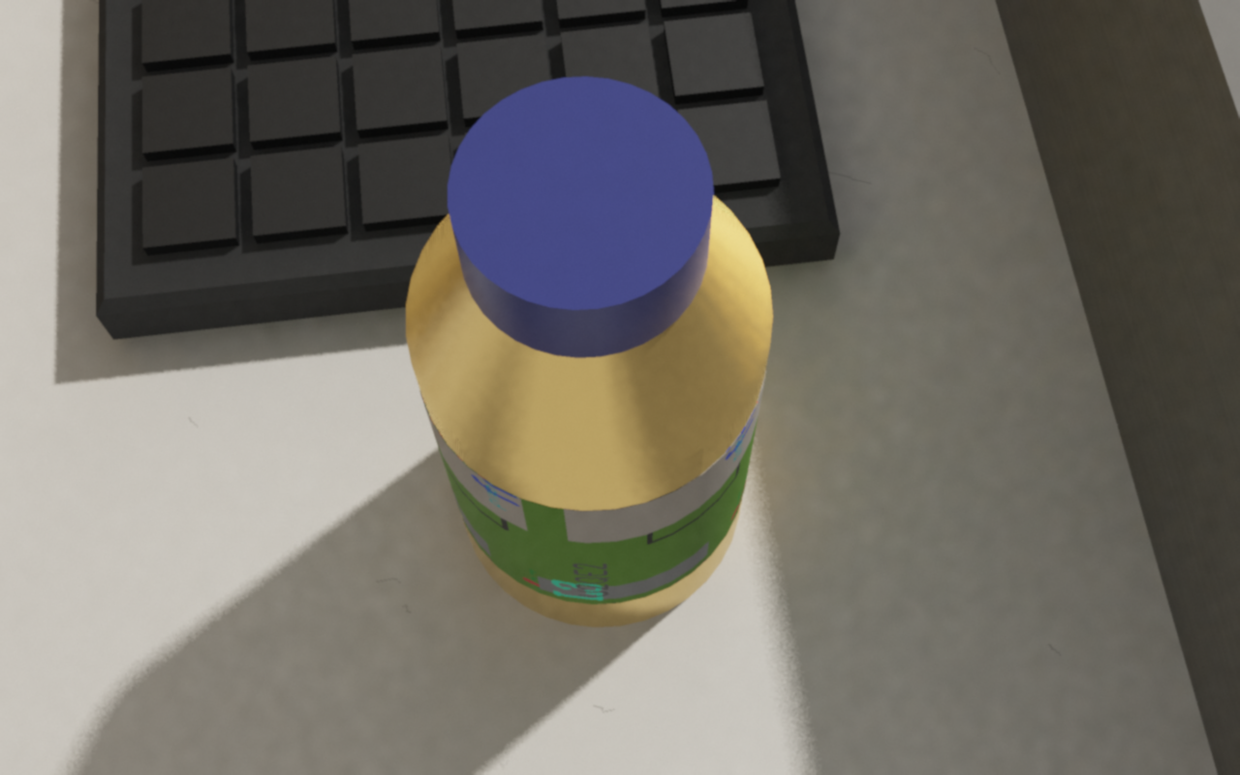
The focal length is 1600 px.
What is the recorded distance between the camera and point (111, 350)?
0.29 m

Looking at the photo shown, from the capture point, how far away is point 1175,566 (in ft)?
0.86

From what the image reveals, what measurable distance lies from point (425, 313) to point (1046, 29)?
142 mm

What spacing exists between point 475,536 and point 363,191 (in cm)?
6.8

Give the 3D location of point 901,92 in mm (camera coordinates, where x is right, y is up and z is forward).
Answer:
(54, 56, 306)

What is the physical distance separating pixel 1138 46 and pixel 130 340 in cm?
17.8

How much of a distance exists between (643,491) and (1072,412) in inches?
4.21

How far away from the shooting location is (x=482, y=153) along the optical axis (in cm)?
18.2

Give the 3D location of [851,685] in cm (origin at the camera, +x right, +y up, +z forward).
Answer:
(3.8, -4.9, 26.3)

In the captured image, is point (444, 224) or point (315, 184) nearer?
point (444, 224)

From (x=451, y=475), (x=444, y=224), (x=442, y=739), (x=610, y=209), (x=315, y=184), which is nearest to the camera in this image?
(x=610, y=209)

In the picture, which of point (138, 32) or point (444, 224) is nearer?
point (444, 224)

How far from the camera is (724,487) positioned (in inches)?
8.98

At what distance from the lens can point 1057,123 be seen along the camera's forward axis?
0.29m

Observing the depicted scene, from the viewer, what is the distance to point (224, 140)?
0.28m

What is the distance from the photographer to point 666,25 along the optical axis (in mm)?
293

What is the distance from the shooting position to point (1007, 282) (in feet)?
0.95
